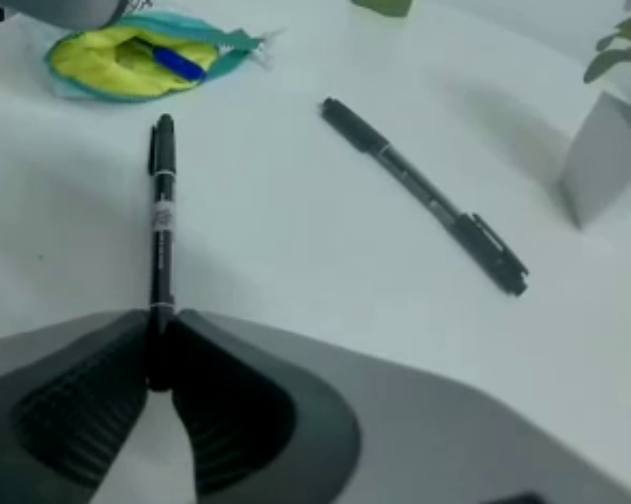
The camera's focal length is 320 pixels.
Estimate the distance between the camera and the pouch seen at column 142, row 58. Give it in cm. 16.4 cm
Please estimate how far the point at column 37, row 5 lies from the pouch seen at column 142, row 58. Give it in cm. 11.7 cm
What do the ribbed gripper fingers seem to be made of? They seem to be made of black rubber or plastic.
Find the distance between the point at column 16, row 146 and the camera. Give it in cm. 12.5 cm
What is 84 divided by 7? 84 divided by 7 is 12.
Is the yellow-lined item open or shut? Open
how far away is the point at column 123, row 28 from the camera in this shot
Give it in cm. 14.0 cm
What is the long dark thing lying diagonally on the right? A black marker pen
